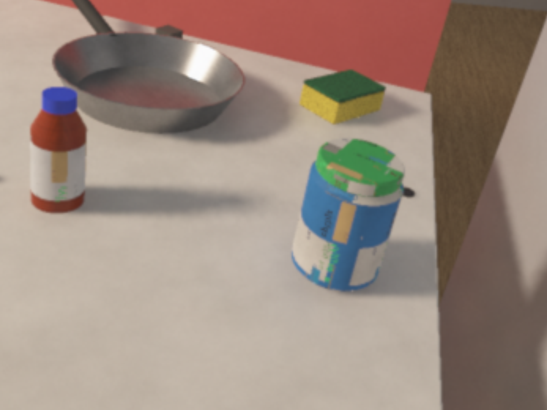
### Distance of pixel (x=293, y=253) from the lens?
62.4 cm

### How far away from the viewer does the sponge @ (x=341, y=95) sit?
89.0 cm

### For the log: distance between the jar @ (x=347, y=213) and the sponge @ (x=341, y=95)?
36.8 cm

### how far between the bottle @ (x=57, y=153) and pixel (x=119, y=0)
79.0 cm

